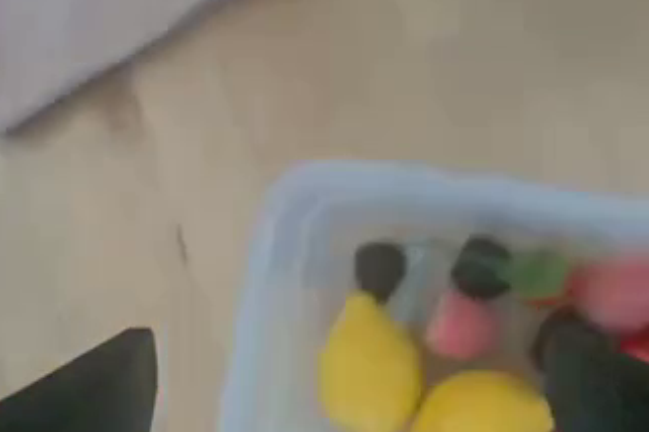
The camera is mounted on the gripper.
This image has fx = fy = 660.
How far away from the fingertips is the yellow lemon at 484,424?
131 mm from the fingertips.
